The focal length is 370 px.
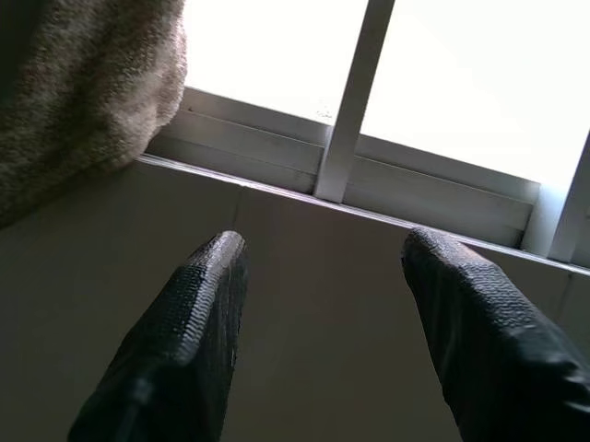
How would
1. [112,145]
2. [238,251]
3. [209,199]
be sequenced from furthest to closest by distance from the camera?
1. [209,199]
2. [112,145]
3. [238,251]

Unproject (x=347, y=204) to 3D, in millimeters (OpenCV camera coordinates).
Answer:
(40, -10, 290)

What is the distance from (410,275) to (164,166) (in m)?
0.143

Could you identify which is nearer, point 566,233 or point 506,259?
point 506,259

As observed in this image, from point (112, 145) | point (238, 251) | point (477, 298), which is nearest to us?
point (477, 298)

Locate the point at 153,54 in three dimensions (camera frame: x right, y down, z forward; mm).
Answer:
(-70, -79, 181)

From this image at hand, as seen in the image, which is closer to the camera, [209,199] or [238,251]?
[238,251]

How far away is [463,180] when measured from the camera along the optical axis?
0.296 m

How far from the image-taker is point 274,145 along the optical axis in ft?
0.952

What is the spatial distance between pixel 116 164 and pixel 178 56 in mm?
66

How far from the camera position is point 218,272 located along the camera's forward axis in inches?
2.96

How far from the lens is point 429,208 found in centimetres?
29.4

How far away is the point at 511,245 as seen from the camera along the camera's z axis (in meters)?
0.301

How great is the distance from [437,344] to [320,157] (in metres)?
0.225

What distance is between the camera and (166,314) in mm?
63

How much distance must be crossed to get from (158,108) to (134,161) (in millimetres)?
29

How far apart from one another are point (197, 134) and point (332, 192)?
0.113 meters

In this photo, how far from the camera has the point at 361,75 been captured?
27.5 centimetres

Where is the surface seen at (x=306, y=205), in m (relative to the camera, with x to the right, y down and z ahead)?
(0.006, -0.006, 0.208)

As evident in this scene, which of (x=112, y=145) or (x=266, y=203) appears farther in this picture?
(x=266, y=203)

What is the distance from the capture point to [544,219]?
0.955 ft

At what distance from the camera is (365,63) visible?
0.896 feet

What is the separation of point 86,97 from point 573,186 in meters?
0.326
